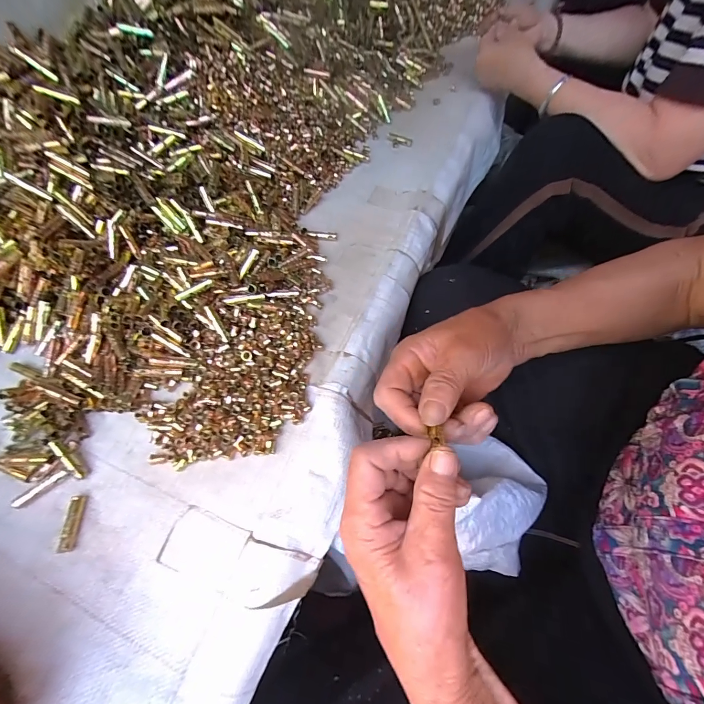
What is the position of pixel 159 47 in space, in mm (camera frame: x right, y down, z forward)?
(-246, -390, 445)

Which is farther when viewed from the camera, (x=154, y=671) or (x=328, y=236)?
(x=328, y=236)

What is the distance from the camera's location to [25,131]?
36.0cm

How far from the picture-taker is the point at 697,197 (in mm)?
508

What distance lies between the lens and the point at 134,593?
0.824 ft

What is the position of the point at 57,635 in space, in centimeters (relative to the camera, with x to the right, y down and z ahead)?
(-20.2, 19.5, 23.9)

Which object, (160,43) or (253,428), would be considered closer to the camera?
(253,428)

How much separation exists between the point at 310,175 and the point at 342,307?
21.1cm

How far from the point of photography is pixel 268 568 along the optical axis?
0.834 feet

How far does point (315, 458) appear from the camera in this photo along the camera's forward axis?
29.2cm

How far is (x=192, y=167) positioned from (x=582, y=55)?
775 mm

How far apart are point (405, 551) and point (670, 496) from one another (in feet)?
0.571

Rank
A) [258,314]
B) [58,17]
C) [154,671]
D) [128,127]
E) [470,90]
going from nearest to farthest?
[154,671] → [258,314] → [128,127] → [58,17] → [470,90]

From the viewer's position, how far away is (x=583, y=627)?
1.289ft

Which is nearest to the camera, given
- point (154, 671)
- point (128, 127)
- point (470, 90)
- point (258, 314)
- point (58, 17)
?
point (154, 671)

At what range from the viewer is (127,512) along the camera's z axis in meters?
0.280

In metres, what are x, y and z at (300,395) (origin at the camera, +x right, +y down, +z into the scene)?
(-0.047, 0.039, 0.318)

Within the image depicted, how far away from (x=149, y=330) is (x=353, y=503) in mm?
254

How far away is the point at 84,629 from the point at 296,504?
0.161 m

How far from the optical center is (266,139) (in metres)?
0.443

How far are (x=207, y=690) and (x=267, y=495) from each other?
11.9 cm

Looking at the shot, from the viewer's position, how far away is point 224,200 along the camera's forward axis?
0.403m

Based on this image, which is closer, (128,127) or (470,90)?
(128,127)
